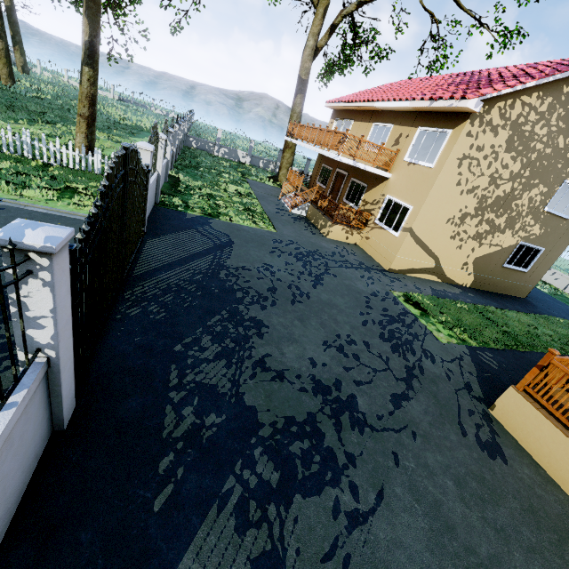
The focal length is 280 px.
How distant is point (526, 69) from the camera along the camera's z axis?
443 inches

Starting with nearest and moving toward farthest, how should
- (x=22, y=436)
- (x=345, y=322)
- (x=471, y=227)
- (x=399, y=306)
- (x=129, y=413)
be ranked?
(x=22, y=436)
(x=129, y=413)
(x=345, y=322)
(x=399, y=306)
(x=471, y=227)

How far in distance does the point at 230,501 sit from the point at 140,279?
199 inches

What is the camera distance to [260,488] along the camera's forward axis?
11.8 ft

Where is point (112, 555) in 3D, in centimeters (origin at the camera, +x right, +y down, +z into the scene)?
(-163, 257, 270)

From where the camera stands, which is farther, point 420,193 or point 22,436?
point 420,193

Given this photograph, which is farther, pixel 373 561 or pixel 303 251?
pixel 303 251

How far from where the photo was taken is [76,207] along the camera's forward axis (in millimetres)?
8875

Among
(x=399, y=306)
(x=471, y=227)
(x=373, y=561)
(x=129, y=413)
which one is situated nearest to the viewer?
(x=373, y=561)

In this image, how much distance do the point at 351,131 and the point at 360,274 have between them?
1125cm

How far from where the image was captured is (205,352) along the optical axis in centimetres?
529

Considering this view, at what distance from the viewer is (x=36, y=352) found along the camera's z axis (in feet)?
9.21

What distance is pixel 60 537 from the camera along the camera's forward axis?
270 centimetres

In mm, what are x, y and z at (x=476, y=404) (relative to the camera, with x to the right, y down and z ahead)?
(4361, 2709, 6445)

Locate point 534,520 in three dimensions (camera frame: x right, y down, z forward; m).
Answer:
(3.83, 3.62, 4.36)

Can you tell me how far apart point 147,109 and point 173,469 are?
55.9 metres

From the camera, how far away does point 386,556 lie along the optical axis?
3.37m

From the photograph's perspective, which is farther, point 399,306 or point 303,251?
point 303,251

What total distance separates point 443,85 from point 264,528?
16911mm

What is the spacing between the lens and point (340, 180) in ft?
60.3

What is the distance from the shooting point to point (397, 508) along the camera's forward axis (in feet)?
12.7

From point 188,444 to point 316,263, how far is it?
27.1 ft

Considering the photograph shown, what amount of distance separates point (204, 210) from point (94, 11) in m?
8.18
